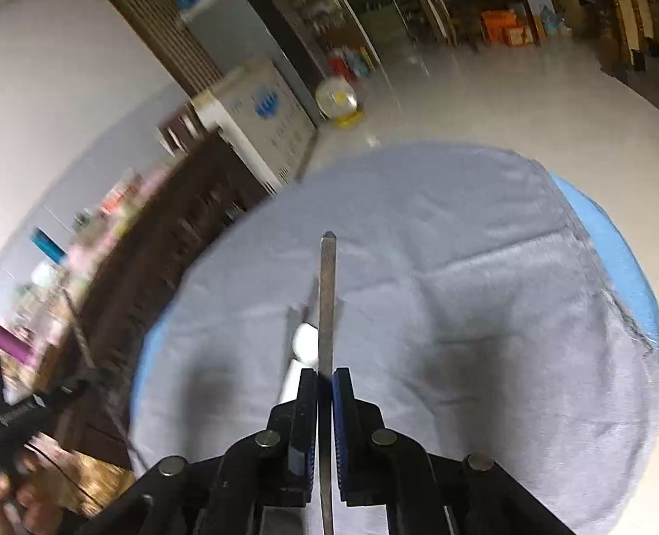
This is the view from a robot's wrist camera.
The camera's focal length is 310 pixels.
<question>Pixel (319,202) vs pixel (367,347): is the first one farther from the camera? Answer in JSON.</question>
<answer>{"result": true}</answer>
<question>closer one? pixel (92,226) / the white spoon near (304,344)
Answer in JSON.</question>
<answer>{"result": "white spoon near (304,344)"}</answer>
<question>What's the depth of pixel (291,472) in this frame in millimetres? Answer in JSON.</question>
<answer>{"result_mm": 65}</answer>
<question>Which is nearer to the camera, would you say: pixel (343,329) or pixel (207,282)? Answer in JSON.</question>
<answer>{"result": "pixel (343,329)"}</answer>
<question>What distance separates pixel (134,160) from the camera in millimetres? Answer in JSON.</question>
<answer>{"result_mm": 1650}</answer>
